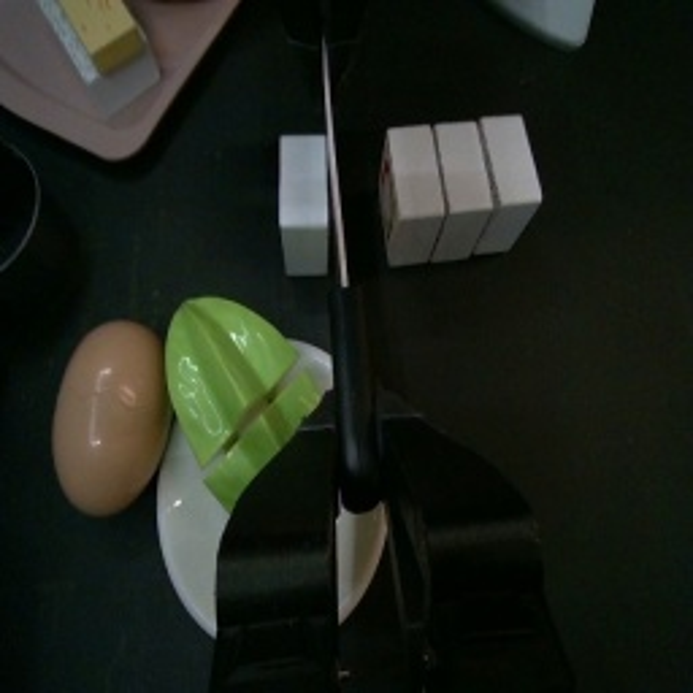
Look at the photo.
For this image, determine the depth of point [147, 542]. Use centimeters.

About 18.3 centimeters.

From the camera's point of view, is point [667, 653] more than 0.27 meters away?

Nope.

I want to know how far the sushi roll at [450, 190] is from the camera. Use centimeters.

About 17.8 centimeters.

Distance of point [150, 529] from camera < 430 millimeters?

Yep.

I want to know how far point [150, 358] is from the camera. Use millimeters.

About 172 millimeters.

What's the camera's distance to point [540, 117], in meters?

About 0.247 meters.

